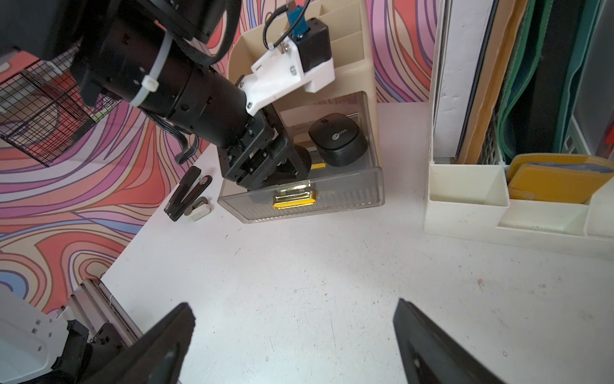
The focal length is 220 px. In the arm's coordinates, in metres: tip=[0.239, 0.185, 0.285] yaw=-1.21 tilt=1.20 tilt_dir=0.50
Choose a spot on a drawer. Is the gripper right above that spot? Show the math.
Drawer: pixel (299, 206)
Where the gripper would land: (363, 367)
Gap right in the picture ≈ -0.033 m
Gap up in the picture ≈ 0.135 m
Picture right, in the arm's axes = (cos(yaw), sin(yaw)) = (cos(-1.21), sin(-1.21)) = (0.353, -0.936)
Picture up, in the arm's axes = (-sin(yaw), cos(yaw)) = (0.936, 0.353)
Move = gap right × picture right + gap up × picture up = -0.033 × (0.353, -0.936) + 0.135 × (0.936, 0.353) = (0.115, 0.079) m
Target = tip + move = (0.239, 0.185) + (0.115, 0.079) = (0.354, 0.264) m
Distance to move = √(0.115² + 0.079²) = 0.140 m
Lined up (within 0.02 m)? 0.140 ≥ 0.02, so no
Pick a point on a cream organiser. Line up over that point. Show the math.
Cream organiser: pixel (349, 50)
Where the gripper would land: (363, 367)
Gap right in the picture ≈ 0.063 m, ignoring height (the point only appears left of the landing spot because of the viewpoint)
Gap up in the picture ≈ 0.286 m
Picture right, in the arm's axes = (cos(yaw), sin(yaw)) = (cos(-1.21), sin(-1.21)) = (0.353, -0.936)
Picture up, in the arm's axes = (-sin(yaw), cos(yaw)) = (0.936, 0.353)
Move = gap right × picture right + gap up × picture up = 0.063 × (0.353, -0.936) + 0.286 × (0.936, 0.353) = (0.290, 0.042) m
Target = tip + move = (0.239, 0.185) + (0.290, 0.042) = (0.529, 0.227) m
Distance to move = √(0.290² + 0.042²) = 0.293 m
Lined up before the move (within 0.02 m)? 0.293 ≥ 0.02, so no
